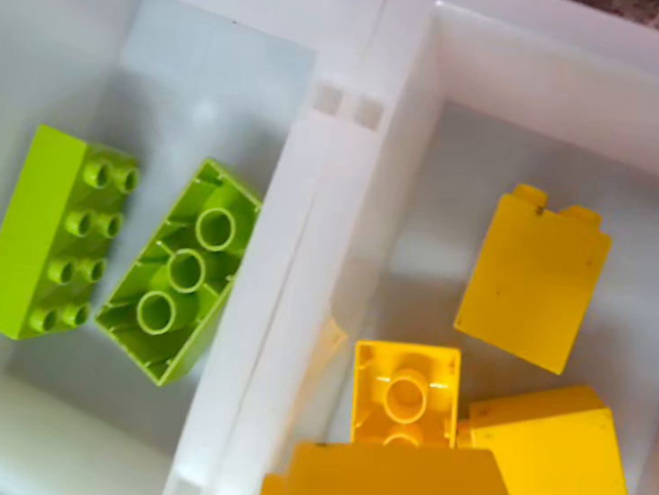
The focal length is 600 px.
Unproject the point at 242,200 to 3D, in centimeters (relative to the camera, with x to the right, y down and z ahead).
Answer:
(-2.8, -1.5, 19.9)

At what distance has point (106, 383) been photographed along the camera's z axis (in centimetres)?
22.8

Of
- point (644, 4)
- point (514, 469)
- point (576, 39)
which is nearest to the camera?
point (576, 39)

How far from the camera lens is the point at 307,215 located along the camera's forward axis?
132 mm

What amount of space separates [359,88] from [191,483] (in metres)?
0.089

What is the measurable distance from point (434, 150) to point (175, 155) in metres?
0.095

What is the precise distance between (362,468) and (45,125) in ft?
0.498

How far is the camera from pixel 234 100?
219 mm

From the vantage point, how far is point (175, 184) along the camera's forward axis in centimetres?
22.4

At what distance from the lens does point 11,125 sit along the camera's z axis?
0.194 m

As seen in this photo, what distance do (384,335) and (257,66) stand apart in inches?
3.94

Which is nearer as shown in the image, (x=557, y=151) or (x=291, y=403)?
(x=291, y=403)

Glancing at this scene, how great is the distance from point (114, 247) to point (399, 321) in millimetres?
108

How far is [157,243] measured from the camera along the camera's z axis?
7.93 inches

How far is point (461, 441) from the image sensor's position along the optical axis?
17.2 centimetres

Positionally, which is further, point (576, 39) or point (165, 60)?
point (165, 60)

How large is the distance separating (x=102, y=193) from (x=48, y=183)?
0.018 m

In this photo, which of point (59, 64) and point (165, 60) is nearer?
point (59, 64)

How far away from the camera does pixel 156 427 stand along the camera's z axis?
8.81 inches

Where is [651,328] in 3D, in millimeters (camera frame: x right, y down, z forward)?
(103, 24, 185)

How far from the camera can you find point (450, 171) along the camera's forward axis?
0.198 m

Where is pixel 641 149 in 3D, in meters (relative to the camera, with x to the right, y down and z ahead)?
(0.090, -0.026, 0.164)

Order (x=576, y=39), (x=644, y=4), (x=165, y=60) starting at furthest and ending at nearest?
(x=165, y=60)
(x=644, y=4)
(x=576, y=39)
